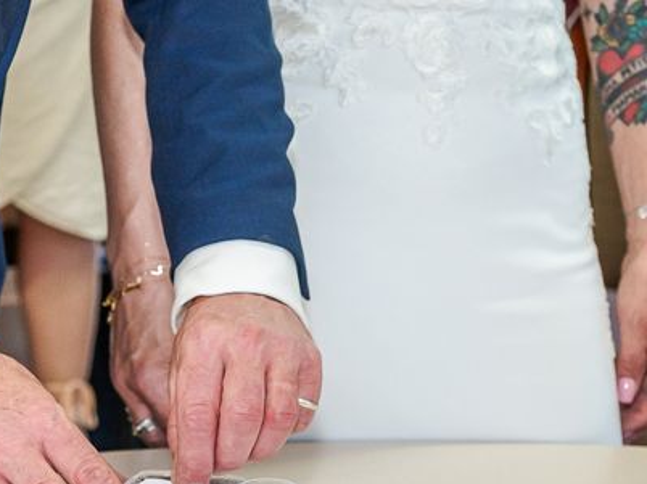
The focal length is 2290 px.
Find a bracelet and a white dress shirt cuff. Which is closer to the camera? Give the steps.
Bracelet: at (131, 288), depth ≈ 184.4 cm
White dress shirt cuff: at (239, 275), depth ≈ 153.5 cm
Comparison: 153.5 < 184.4
Answer: white dress shirt cuff
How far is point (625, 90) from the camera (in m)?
1.990
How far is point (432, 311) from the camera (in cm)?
192.6
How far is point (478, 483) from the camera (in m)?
1.648
